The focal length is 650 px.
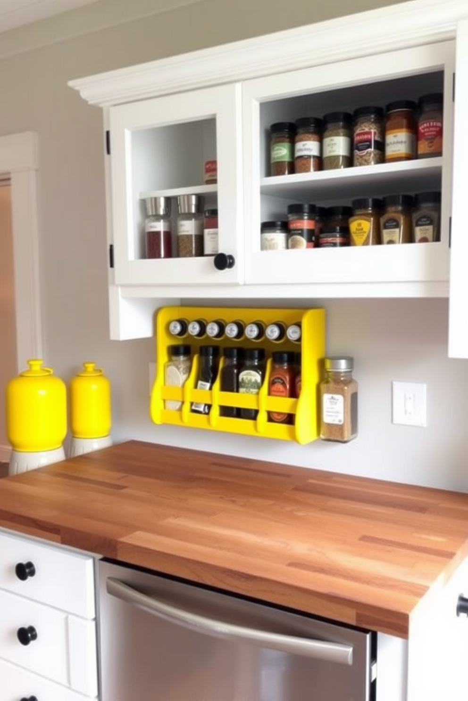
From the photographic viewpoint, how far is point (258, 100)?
1470 millimetres

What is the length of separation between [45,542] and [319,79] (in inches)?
46.5

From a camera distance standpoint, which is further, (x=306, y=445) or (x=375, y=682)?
(x=306, y=445)

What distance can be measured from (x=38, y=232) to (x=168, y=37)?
2.57 feet

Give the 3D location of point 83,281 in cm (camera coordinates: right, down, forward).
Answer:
(-51, -23, 220)

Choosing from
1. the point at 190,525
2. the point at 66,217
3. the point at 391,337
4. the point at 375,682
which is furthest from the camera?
the point at 66,217

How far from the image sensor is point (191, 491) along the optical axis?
162cm

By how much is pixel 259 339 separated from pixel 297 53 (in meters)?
0.72

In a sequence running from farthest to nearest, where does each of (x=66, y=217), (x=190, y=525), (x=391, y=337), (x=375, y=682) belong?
(x=66, y=217)
(x=391, y=337)
(x=190, y=525)
(x=375, y=682)

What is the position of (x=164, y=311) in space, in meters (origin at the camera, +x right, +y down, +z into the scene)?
(-0.20, -0.11, 1.91)

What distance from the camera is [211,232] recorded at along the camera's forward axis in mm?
1589

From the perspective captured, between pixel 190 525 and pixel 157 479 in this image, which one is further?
pixel 157 479

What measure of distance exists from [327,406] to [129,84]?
37.4 inches

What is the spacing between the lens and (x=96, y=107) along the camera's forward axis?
6.89ft

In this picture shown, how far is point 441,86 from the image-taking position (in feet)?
4.66

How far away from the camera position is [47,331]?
2.31 m

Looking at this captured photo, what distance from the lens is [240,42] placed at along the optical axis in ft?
4.73

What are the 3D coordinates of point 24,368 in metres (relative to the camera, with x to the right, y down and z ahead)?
(-0.76, 0.06, 2.37)

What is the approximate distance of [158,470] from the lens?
1814 millimetres

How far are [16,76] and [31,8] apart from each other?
0.26 m

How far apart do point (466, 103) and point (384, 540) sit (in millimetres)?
848

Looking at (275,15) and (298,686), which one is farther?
(275,15)

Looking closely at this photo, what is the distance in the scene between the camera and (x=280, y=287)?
1490 mm
